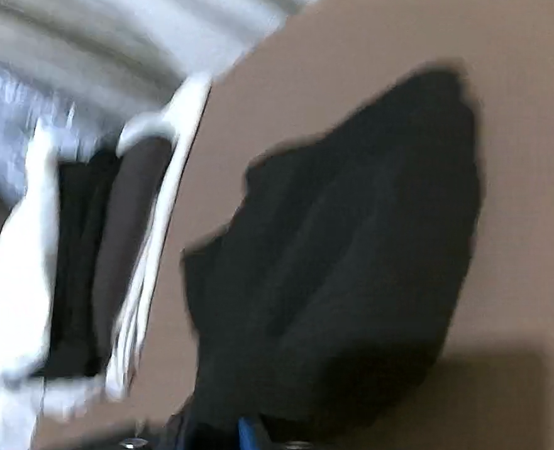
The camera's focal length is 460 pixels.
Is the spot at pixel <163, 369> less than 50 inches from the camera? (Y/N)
Y

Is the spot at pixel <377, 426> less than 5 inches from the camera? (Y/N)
N

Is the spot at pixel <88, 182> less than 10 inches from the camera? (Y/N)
N

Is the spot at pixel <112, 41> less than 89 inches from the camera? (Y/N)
Y

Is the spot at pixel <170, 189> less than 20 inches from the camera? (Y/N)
N

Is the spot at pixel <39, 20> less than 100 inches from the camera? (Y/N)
Y

